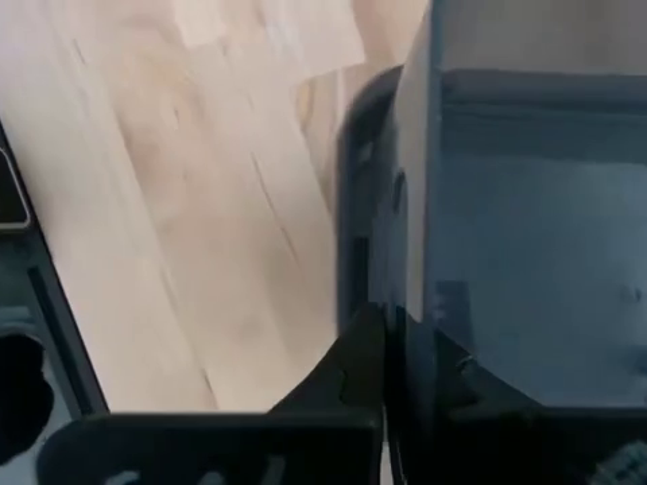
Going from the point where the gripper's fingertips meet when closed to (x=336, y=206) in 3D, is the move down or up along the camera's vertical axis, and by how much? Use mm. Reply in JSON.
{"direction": "up", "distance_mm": 39}

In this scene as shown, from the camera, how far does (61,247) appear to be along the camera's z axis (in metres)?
0.239

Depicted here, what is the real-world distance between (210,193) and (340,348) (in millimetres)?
179

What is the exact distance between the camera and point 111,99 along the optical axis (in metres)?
0.236

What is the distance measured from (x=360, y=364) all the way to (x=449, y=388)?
0.60 inches

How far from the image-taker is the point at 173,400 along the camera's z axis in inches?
9.68

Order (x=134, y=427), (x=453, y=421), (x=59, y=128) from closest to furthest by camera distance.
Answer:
(x=134, y=427), (x=453, y=421), (x=59, y=128)

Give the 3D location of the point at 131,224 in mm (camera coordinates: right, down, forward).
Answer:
(-103, -10, 240)

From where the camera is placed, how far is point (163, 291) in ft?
0.795

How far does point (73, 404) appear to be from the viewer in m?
0.242

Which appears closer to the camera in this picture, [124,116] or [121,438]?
[121,438]

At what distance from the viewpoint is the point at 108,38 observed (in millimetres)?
234

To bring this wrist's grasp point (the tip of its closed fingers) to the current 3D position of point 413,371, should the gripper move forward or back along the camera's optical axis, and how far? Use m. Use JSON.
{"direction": "back", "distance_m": 0.034}

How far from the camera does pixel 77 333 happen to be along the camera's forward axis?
0.241m

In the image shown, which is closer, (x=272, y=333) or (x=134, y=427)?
(x=134, y=427)

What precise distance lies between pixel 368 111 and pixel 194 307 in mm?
144

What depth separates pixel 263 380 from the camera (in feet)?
0.811

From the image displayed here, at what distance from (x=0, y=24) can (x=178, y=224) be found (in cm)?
13.5

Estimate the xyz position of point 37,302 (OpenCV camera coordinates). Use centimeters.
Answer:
(-15.3, 3.2, 23.9)

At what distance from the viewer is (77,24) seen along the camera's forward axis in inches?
9.19

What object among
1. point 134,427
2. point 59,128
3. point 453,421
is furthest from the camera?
point 59,128

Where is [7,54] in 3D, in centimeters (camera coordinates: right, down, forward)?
(-16.4, -9.8, 23.3)

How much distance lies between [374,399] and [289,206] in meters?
0.186

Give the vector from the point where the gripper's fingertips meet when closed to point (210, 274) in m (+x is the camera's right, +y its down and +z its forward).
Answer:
(-0.077, -0.002, 0.135)

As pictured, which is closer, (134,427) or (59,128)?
(134,427)

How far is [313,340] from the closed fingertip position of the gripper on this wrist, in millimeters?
145

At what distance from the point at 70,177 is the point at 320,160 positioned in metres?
0.133
